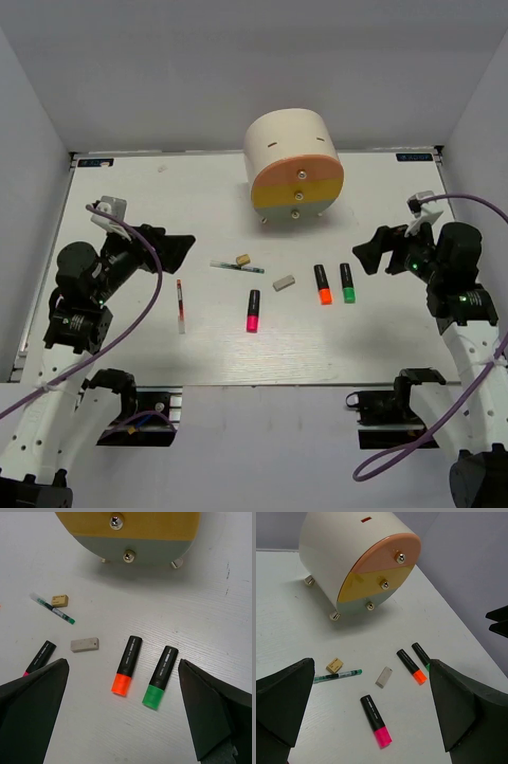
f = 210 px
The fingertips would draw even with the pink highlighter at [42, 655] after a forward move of one hundred fifty-two millimetres.
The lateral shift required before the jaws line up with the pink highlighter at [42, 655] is one hundred seventy-one millimetres to the left.
